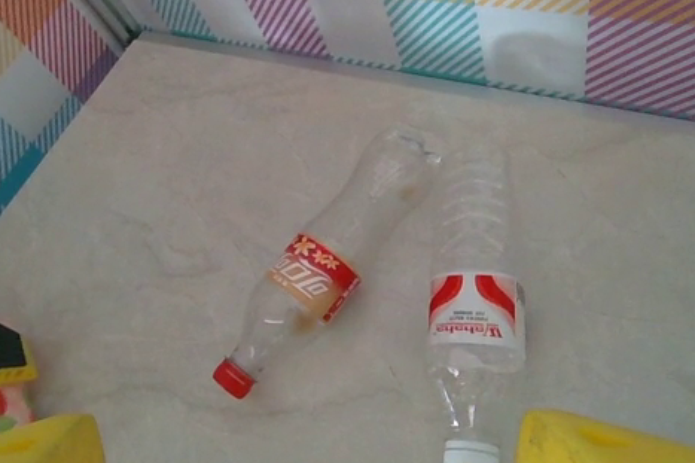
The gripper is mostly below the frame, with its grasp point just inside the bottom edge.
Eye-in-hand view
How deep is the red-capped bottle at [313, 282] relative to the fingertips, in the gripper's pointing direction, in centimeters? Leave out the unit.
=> 29
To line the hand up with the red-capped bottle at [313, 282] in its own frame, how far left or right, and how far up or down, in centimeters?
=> 1 right, 15 down
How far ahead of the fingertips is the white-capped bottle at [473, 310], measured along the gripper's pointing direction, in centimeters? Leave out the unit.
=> 24
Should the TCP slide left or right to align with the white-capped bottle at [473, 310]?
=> right
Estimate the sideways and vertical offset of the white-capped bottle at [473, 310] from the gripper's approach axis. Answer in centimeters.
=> 11 right, 14 down
